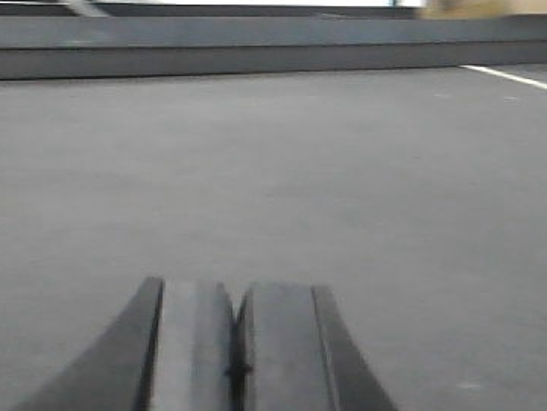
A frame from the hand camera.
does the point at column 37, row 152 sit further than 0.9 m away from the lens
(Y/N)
N
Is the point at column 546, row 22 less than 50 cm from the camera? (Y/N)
N
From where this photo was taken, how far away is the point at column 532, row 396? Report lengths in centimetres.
38.4 cm
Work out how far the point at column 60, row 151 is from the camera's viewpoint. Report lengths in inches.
26.5 in
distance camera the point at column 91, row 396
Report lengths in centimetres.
8.8 cm
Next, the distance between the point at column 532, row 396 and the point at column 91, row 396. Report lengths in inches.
13.3 in
